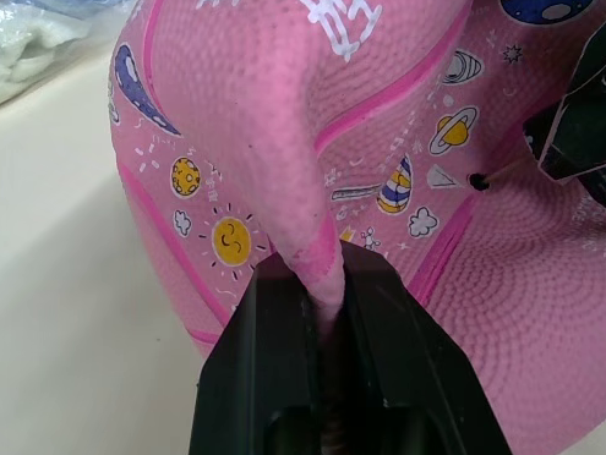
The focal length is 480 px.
Operator: Find the depth of the surface at column 303, row 357. [cm] Digits only.
Robot: 6.2
Operator: does the camera sit more than 50 cm from the surface at column 83, row 233
Robot: no
Operator: Please give distance of the surface at column 83, row 233 from the surface at column 331, row 175. [cm] Digits only.
Robot: 22.4
Operator: Depth reading at the surface at column 429, row 4? [cm] Digits only.
Robot: 8.6
Operator: Depth estimate for the surface at column 283, row 158, please. [cm] Digits only.
Robot: 6.6
Operator: Report the depth value at the surface at column 544, row 226. [cm] Digits only.
Robot: 13.1
Operator: How far away does the surface at column 410, row 220 sit from the point where this was shot? [cm] Digits only.
Robot: 14.9
